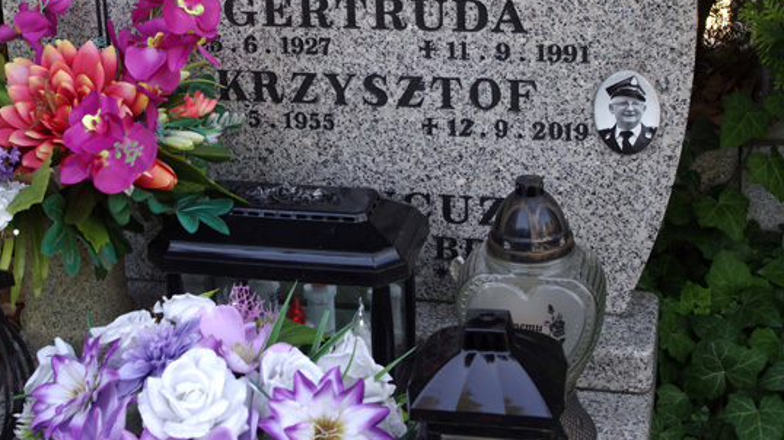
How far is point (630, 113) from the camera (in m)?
1.98
